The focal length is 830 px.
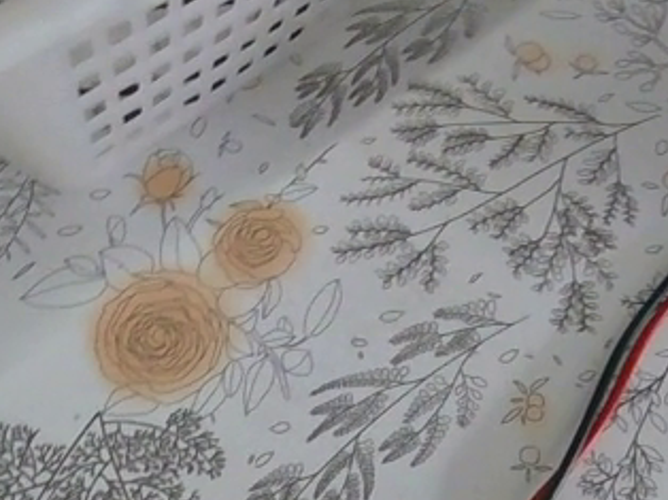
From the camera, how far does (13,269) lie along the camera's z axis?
25.8 centimetres

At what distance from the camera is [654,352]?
243 millimetres

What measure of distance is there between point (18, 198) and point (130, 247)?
0.042m

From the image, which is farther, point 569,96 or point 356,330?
point 569,96

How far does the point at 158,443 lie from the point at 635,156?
0.587 ft

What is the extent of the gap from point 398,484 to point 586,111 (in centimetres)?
14.5

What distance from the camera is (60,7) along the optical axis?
0.167 m

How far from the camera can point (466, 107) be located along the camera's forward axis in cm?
28.8

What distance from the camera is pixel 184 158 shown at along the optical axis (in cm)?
27.8

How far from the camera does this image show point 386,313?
250mm

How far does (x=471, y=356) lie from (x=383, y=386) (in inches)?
1.09

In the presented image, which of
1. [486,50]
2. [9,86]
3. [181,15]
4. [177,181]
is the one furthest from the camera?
[486,50]

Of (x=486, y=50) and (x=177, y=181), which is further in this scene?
(x=486, y=50)

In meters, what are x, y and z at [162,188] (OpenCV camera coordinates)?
(-0.055, -0.019, 0.273)

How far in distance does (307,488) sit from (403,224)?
8.9 cm

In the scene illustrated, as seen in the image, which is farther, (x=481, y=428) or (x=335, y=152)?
(x=335, y=152)

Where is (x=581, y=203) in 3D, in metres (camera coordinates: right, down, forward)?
(0.080, -0.015, 0.269)

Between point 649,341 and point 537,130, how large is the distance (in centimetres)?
8.2

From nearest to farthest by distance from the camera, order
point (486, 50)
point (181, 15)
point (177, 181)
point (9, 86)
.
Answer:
1. point (9, 86)
2. point (181, 15)
3. point (177, 181)
4. point (486, 50)

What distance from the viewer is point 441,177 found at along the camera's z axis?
0.900 feet

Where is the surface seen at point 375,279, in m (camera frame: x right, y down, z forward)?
(0.013, 0.010, 0.256)

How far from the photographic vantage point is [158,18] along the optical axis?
0.208 m

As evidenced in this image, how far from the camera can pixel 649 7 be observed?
31.1 centimetres
